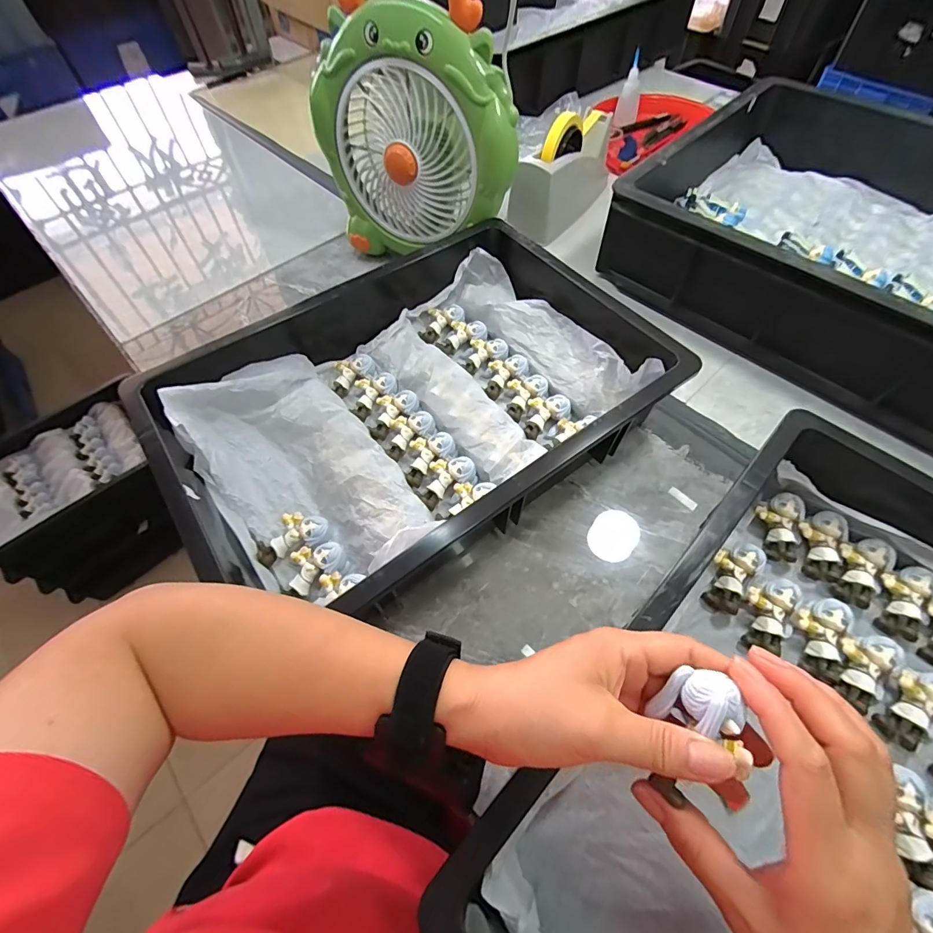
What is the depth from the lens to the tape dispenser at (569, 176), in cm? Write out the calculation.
Edges: (611, 116), (515, 229)
Real span parallel to the image plane ≈ 21.6 cm
Span in the image = √((611 − 515)² + (229 − 116)²) = 148 px
Focal length ≈ 440 px
Distance from the camera = focal length × real span ÷ span in the image = 440 × 21.6 ÷ 148 = 64.2 cm
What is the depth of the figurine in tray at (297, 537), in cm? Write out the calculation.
Edges: (256, 555), (327, 521)
Real span parallel to the image plane ≈ 7.1 cm
Span in the image = √((327 − 256)² + (555 − 521)²) = 79 px
Distance from the camera = focal length × real span ÷ span in the image = 440 × 7.1 ÷ 79 = 39.5 cm
